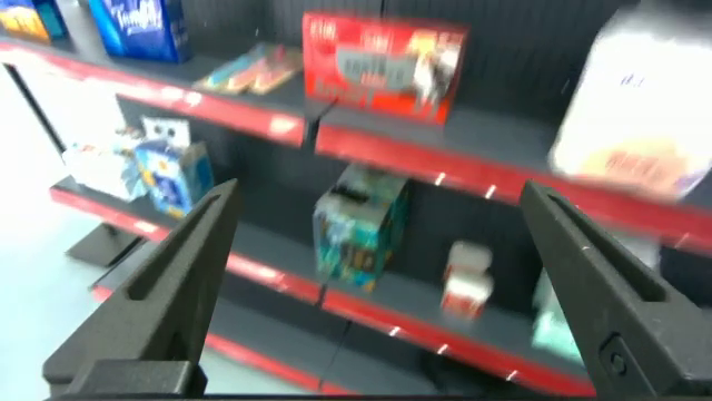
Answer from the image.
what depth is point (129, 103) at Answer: Around 1.01 m
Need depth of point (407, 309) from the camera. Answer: Around 0.74 m
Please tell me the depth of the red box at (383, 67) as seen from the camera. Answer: Around 0.52 m
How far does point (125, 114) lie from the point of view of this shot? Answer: Around 1.04 m
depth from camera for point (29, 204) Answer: Around 1.42 m
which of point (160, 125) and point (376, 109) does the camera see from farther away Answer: Point (160, 125)
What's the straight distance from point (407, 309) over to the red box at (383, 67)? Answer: Around 0.47 m
